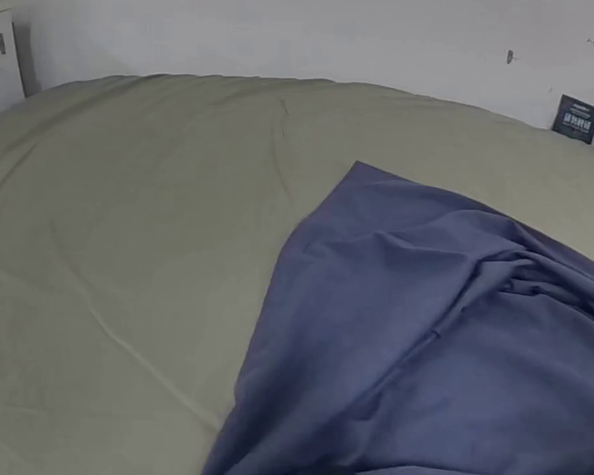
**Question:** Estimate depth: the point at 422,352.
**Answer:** 23.9 centimeters

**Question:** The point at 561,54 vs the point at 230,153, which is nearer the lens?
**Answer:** The point at 230,153

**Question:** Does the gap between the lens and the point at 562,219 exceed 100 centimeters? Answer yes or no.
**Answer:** No

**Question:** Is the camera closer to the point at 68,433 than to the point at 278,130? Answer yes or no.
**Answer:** Yes

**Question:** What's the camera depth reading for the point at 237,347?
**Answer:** 25.2 centimeters

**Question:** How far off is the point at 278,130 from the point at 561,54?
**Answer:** 100.5 centimeters

